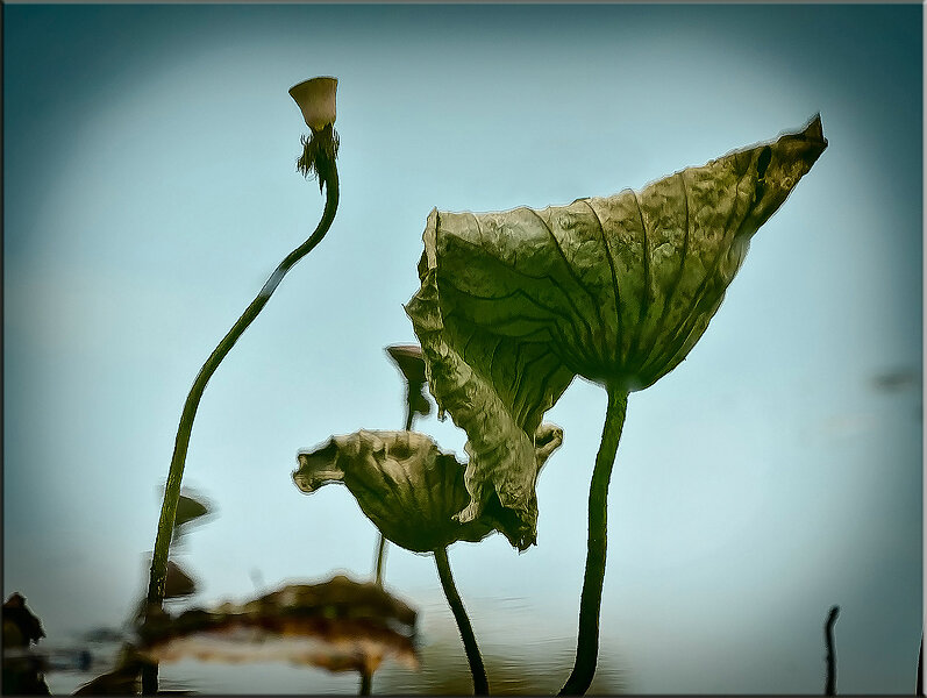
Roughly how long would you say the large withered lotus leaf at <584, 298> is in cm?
34.7 cm.
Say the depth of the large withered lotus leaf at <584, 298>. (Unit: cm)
97.7 cm from the camera.
